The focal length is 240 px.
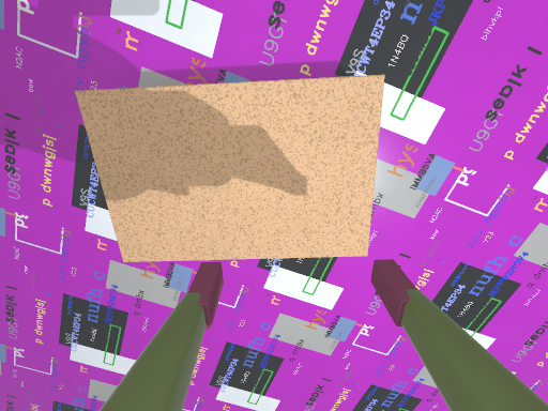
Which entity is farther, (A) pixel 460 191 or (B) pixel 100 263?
(B) pixel 100 263

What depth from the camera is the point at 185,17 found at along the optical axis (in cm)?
22.0

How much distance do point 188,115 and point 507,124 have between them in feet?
0.994

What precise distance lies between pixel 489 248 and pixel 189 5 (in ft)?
1.338

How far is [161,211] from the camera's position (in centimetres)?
20.8

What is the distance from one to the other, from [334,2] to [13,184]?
1.267 feet

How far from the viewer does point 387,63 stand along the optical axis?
0.228 m

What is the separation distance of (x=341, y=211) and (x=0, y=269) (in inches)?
17.01

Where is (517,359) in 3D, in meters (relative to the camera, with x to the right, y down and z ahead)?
(0.344, 0.217, 0.344)

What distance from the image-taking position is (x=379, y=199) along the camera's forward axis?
0.272m

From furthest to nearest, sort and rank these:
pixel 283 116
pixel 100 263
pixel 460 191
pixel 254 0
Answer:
pixel 100 263 > pixel 460 191 > pixel 254 0 > pixel 283 116

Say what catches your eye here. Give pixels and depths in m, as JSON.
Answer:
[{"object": "box", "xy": [238, 167], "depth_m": 0.193}]

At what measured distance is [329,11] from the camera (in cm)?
21.6

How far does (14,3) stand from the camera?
0.220 metres

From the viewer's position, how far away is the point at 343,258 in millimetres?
298

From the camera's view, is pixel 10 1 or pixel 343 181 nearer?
pixel 343 181

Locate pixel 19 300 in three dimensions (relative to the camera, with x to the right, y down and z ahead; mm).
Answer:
(-345, 129, 331)

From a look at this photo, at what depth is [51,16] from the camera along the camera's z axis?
0.222 metres
